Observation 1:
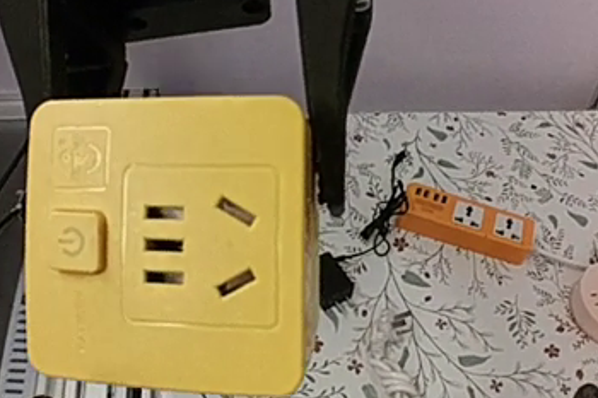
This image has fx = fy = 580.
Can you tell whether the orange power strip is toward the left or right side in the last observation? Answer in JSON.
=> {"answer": "right"}
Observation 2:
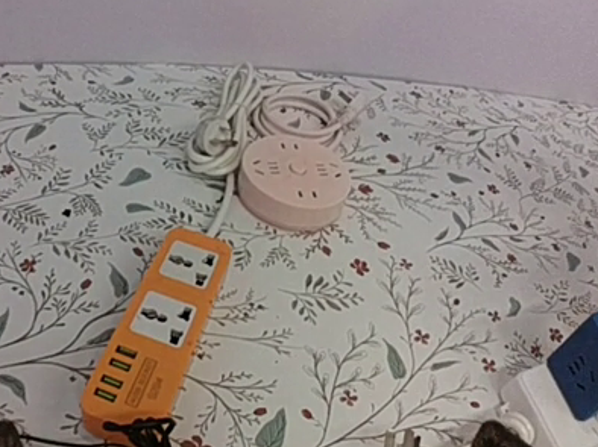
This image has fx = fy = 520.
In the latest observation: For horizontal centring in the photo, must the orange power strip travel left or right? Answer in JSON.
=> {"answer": "right"}
